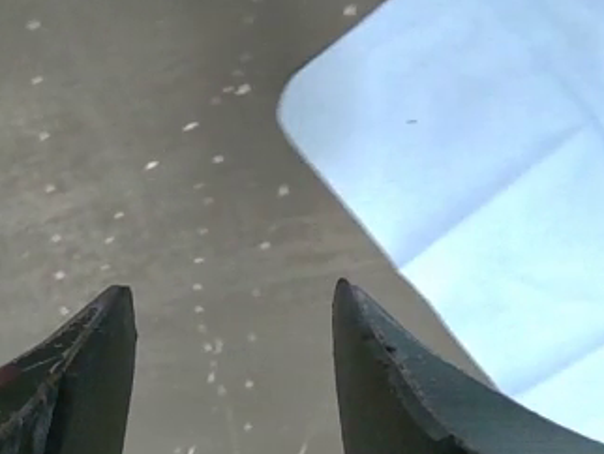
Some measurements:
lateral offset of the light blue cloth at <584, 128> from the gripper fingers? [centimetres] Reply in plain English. Approximately 8.6 cm right.
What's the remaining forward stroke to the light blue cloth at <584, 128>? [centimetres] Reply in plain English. The light blue cloth at <584, 128>: 4.9 cm.
